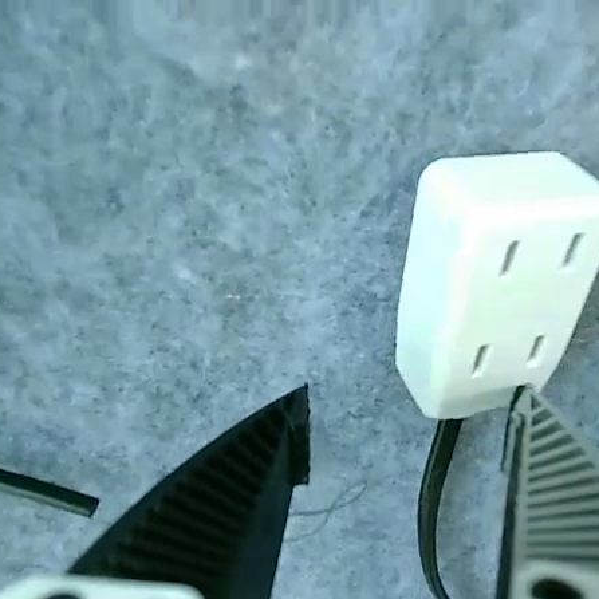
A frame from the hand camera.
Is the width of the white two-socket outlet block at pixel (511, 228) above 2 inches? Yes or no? no
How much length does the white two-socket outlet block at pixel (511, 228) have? 2.0 inches.
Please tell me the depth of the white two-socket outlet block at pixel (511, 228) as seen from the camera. It's 3.7 inches away.
